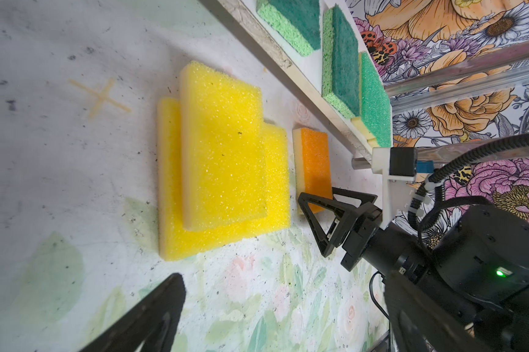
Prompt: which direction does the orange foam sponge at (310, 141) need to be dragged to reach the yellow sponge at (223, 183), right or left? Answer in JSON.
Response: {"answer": "left"}

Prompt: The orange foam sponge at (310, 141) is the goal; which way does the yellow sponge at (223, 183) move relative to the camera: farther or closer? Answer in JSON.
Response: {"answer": "farther"}

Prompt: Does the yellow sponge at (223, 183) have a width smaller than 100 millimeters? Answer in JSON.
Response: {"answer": true}

